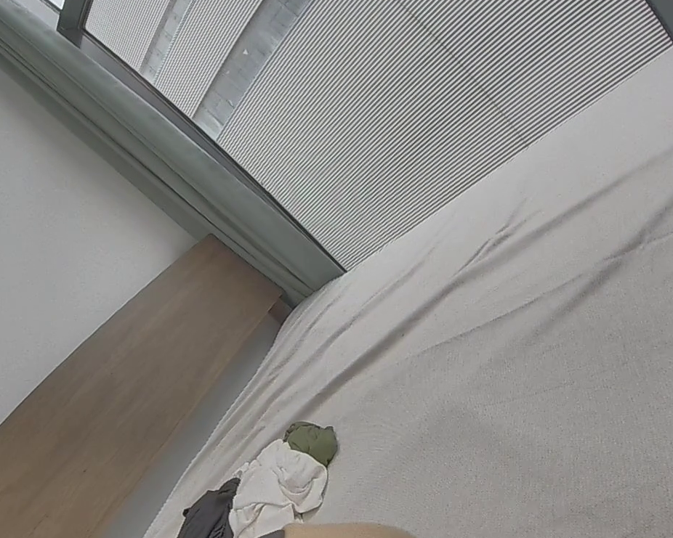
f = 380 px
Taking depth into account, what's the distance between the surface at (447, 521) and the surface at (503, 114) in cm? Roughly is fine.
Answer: 110 centimetres.
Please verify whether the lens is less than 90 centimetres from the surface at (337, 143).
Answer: No.
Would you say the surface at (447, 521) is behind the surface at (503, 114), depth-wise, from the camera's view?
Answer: No.
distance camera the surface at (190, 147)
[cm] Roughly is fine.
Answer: 131 centimetres.
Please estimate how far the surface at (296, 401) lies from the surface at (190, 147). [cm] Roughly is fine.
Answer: 102 centimetres.
